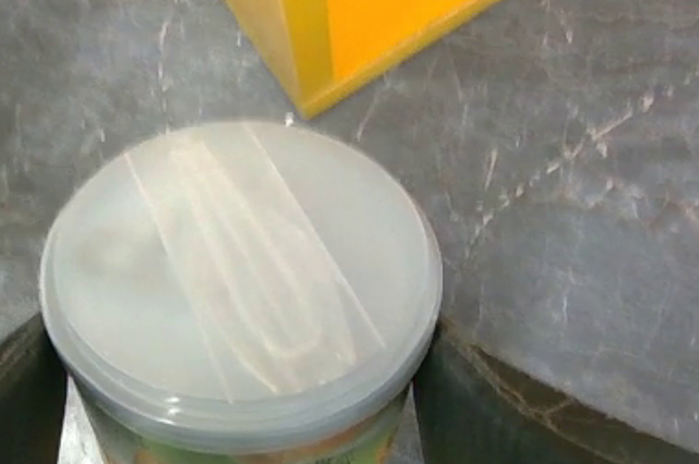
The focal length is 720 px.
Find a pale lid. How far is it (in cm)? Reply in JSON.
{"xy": [244, 278], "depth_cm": 12.7}
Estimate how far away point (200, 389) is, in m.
0.11
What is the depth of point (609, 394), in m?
0.21
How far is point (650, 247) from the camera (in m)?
0.21
